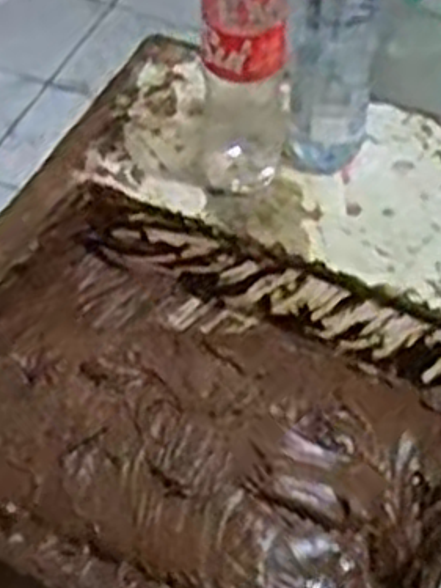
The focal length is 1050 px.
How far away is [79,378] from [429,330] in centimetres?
24.5

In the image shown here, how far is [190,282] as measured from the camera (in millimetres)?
812

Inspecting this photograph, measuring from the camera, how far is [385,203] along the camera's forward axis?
898 millimetres

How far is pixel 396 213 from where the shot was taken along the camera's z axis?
35.11 inches

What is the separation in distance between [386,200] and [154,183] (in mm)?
199

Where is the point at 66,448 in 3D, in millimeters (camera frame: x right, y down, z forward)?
(-101, 102, 694)

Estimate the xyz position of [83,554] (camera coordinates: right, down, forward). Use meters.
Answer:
(-0.086, 0.163, 0.655)

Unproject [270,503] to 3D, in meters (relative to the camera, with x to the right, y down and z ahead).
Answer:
(0.032, 0.132, 0.655)

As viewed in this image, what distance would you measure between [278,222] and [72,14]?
1769 mm

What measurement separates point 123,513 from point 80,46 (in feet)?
6.299

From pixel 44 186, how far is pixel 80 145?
5.6 centimetres

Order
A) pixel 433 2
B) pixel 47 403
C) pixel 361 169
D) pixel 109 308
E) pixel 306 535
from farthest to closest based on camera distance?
1. pixel 433 2
2. pixel 361 169
3. pixel 109 308
4. pixel 47 403
5. pixel 306 535

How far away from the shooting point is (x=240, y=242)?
761 millimetres

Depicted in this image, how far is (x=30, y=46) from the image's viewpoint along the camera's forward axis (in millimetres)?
2440

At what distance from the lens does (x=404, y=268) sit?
0.845m

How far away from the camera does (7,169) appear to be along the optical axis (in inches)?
86.27

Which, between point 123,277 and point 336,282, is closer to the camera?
point 336,282

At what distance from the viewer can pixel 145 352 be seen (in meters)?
0.737

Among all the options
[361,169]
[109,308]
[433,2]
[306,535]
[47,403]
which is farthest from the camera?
[433,2]

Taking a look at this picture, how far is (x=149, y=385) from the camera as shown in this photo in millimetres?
708

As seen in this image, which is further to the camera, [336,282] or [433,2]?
[433,2]

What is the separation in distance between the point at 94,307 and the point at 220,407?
0.167 meters

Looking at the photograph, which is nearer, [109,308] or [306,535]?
[306,535]
